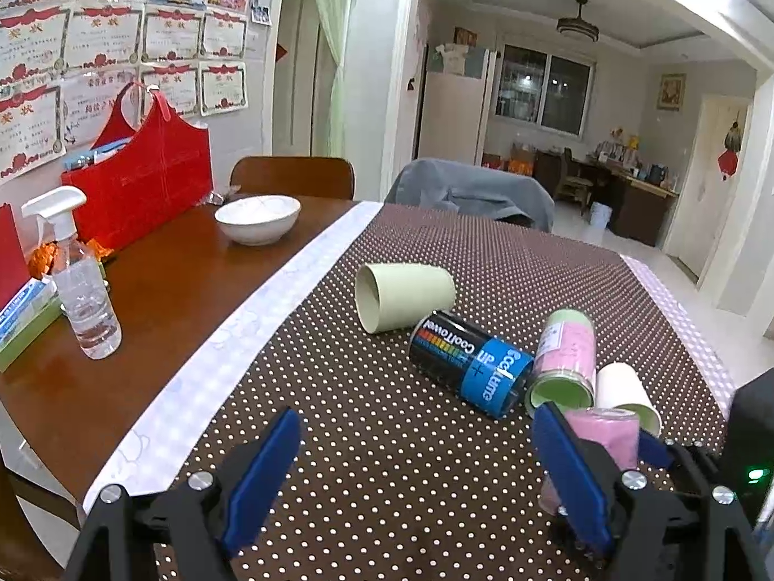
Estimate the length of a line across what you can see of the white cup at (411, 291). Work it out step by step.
Actual size ≈ 11.9 cm
Opposite edges: (356, 301), (454, 285)
Size in pixels = √((454 - 356)² + (301 - 285)²) = 99 px
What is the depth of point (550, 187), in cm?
419.6
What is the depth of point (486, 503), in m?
0.237
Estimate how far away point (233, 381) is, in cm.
31.0
